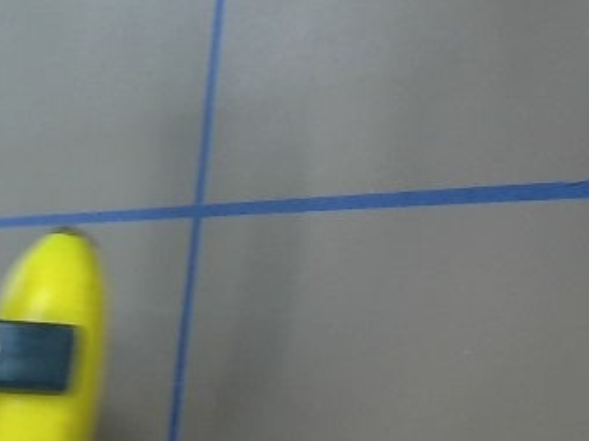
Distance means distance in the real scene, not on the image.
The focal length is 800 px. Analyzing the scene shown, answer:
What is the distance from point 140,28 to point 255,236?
253mm

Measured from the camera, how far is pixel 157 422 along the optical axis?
63.2 cm

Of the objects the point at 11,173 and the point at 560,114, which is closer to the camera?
the point at 560,114

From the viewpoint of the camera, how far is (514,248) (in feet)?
1.513

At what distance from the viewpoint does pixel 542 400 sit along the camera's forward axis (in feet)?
1.423

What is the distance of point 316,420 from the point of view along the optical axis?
53.2 cm

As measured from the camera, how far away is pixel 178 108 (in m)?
0.681

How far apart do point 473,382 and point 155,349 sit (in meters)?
0.286

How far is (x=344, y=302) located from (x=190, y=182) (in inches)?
7.46

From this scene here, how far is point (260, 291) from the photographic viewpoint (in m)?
0.585

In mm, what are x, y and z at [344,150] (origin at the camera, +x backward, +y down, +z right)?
(-557, -48, 34)

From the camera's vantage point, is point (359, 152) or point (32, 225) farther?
point (32, 225)

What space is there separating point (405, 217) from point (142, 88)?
311mm

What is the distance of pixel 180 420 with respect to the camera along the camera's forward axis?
617mm

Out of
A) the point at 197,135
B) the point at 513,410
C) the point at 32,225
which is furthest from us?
the point at 32,225

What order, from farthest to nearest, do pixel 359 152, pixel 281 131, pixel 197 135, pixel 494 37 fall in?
pixel 197 135 > pixel 281 131 > pixel 359 152 > pixel 494 37

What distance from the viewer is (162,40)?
0.711 metres

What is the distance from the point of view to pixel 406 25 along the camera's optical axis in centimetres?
54.0

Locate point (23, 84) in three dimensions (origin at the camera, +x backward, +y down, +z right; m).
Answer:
(-0.852, -0.140, -0.281)

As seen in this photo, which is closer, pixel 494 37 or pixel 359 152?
pixel 494 37

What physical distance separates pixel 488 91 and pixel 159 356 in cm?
33.1

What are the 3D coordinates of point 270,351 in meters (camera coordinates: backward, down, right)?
(-0.568, 0.093, -0.017)

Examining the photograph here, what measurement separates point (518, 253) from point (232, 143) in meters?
0.259
